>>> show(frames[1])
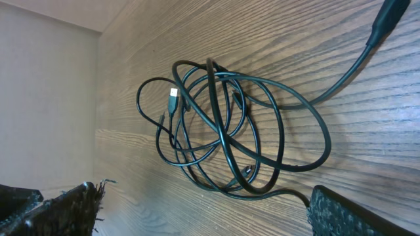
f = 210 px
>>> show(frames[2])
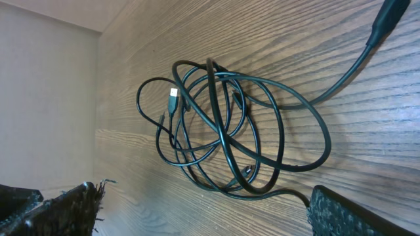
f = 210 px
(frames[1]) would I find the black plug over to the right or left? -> right
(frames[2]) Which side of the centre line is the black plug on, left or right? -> right
